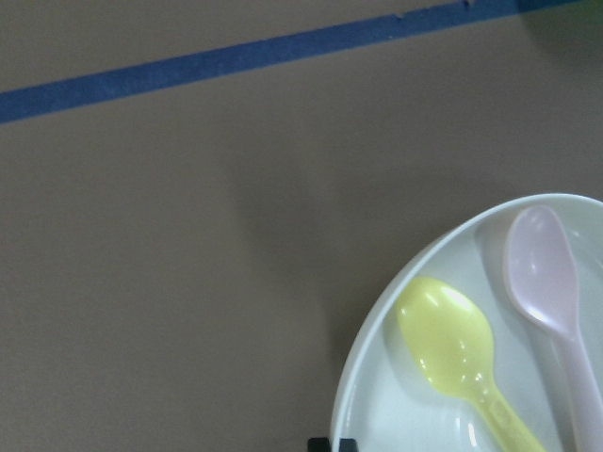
[request] What distance is the point at 490,407 from the camera at? Tell me briefly.
[reply] Roughly 18.3 centimeters.
[request] I want to know how far the point at 194,44 is from the camera. Answer in a sentence.
[reply] Its depth is about 16.6 centimeters.
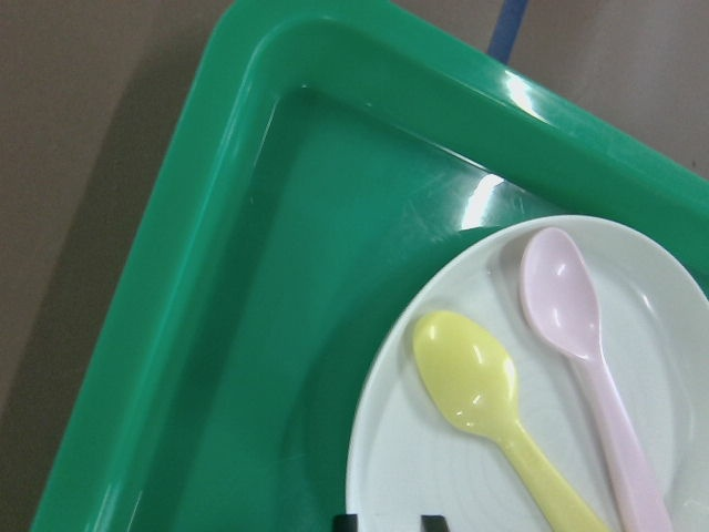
[request] What distance is the point at 612,195 from the camera at? Tell me briefly.
[reply] Roughly 20.6 centimeters.
[request] I want to know how far the point at 110,232 is from the camera. Answer in a sentence.
[reply] Its depth is about 16.1 centimeters.
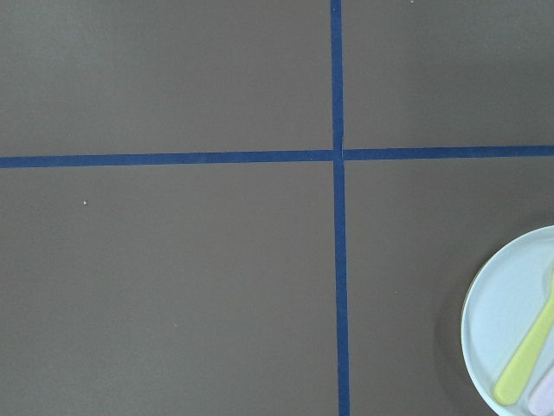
[request] What distance is the point at 307,250 from the camera at? Tell me briefly.
[reply] Roughly 37.0 centimeters.
[request] I want to know how far the point at 410,36 is from the camera. Answer in a sentence.
[reply] Its depth is about 36.7 centimeters.
